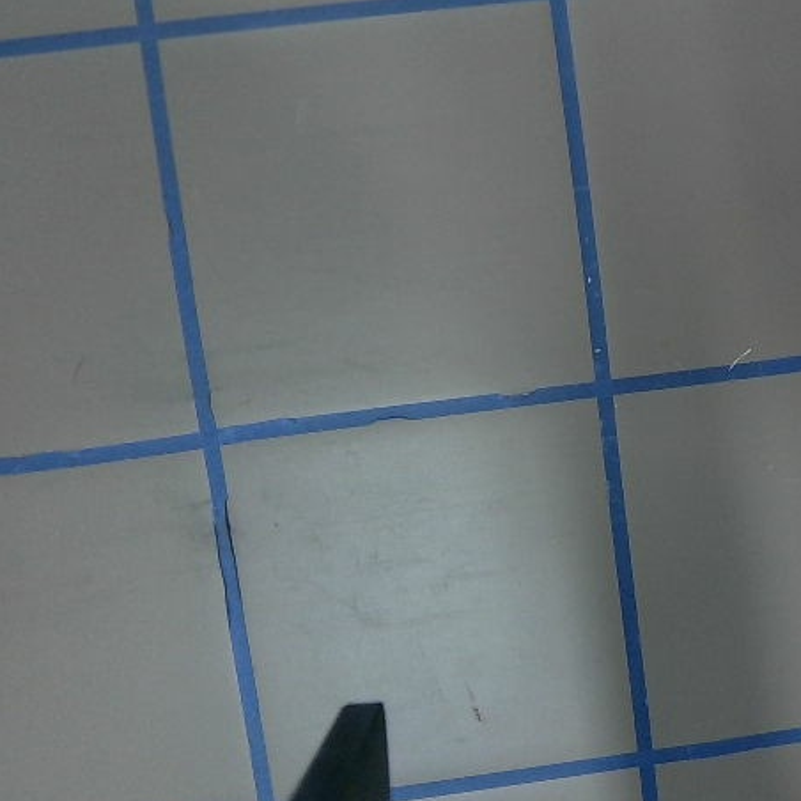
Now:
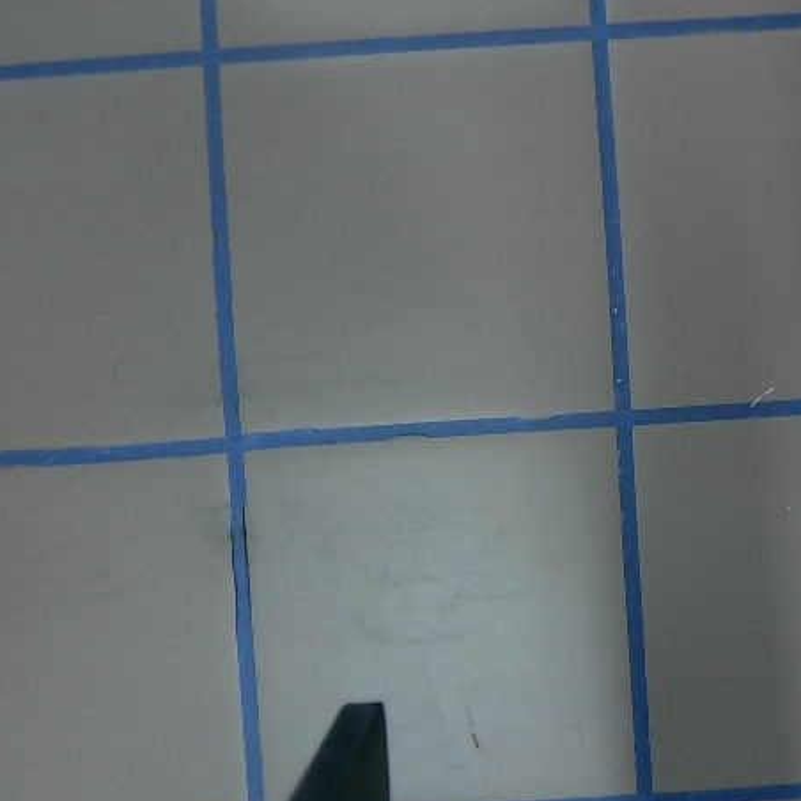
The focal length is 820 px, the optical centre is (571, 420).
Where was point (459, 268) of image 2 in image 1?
[428, 246]
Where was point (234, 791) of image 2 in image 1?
[240, 781]
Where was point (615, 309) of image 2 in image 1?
[590, 279]
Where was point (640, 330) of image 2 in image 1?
[616, 299]
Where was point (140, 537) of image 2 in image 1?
[120, 540]
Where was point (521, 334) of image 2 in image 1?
[496, 309]
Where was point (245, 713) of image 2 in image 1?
[244, 705]
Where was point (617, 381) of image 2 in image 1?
[595, 352]
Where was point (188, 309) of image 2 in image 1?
[148, 303]
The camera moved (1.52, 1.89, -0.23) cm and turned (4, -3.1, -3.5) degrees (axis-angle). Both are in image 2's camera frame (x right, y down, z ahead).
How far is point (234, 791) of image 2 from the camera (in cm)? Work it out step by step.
In image 1: (240, 781)
Lens distortion: small
Corrected for the turn = (240, 781) rotated by (-4, 3.1, 3.5) degrees = (257, 823)
Shift in y = 823 - 791 = 32 px
Pixels from centre = 823 - 420 = 403 px
Depth = (focal length * move down - pixels from centre * move ahead) / shift = (820 * 1.89 - 403 * (-0.23)) / 32 = (1549.8 - (-92.69)) / 32 = 1642.49 / 32 = 51.3 cm
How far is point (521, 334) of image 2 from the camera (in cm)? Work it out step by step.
In image 1: (496, 309)
Lens distortion: small
Corrected for the turn = (496, 309) rotated by (-4, 3.1, 3.5) degrees = (546, 364)
Shift in y = 364 - 334 = 30 px
Pixels from centre = 364 - 420 = -56 px
Depth = (focal length * move down - pixels from centre * move ahead) / shift = (820 * 1.89 - (-56) * (-0.23)) / 30 = (1549.8 - 12.88) / 30 = 1536.92 / 30 = 51.2 cm
